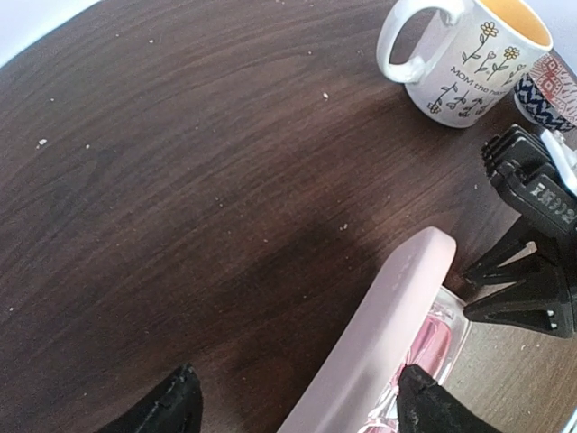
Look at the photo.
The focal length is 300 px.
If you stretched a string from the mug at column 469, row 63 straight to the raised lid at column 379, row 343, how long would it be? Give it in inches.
Straight line: 7.7 inches.
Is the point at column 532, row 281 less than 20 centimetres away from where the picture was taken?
Yep.
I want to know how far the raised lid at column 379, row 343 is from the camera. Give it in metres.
The depth is 0.108 metres.
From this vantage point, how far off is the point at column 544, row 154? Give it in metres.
I'd estimate 0.092 metres.
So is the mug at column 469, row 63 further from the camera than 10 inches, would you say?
Nope.
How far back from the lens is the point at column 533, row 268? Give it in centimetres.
The camera is 16.9 centimetres from the point at column 533, row 268.
